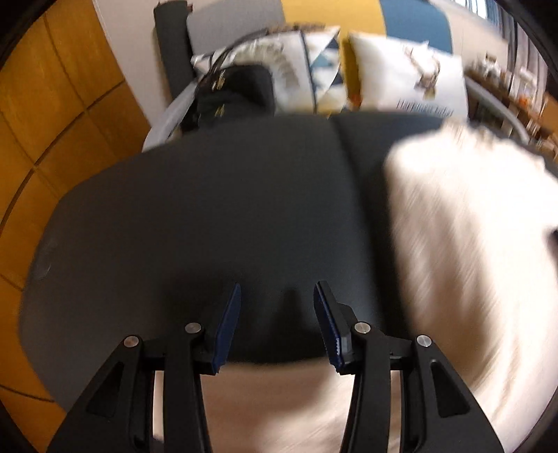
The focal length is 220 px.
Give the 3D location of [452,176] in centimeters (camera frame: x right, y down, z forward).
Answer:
(15.3, -5.0, 13.4)

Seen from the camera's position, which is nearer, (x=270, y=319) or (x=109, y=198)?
(x=270, y=319)

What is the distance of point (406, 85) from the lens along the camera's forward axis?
49.5 centimetres

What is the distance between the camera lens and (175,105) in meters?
0.49

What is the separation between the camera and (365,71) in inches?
20.66

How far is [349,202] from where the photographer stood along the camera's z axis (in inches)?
6.57

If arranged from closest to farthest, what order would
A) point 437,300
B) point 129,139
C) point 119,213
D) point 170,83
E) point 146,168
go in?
point 437,300, point 119,213, point 146,168, point 170,83, point 129,139

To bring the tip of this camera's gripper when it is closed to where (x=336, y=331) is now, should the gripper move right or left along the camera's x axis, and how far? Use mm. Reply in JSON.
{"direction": "right", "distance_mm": 23}

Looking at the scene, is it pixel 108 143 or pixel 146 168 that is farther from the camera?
pixel 108 143

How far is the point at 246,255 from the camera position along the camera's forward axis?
15.7 cm

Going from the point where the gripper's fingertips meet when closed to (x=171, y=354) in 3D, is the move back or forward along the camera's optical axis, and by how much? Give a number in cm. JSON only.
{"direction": "back", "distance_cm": 7.3}

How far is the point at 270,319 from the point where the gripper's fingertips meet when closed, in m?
0.02

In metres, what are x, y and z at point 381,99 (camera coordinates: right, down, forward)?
(0.360, -0.454, 0.561)

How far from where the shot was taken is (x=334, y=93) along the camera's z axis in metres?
0.58

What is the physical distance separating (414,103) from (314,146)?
2.194ft

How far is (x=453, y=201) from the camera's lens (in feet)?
0.39

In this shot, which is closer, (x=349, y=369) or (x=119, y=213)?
(x=349, y=369)

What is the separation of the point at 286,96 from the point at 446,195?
2.080ft

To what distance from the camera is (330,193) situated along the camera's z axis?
0.571ft

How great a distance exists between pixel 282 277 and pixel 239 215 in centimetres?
6.5

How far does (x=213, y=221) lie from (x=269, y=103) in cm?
48.6

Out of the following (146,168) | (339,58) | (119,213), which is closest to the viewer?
(119,213)

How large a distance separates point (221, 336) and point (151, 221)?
6.91 inches

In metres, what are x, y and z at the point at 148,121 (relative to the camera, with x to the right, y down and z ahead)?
(-0.785, -0.690, 1.024)

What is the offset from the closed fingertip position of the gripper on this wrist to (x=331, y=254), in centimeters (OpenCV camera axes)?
(3.9, -2.0, 1.7)

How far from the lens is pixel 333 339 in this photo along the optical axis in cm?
7.2

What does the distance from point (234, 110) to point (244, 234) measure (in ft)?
1.68
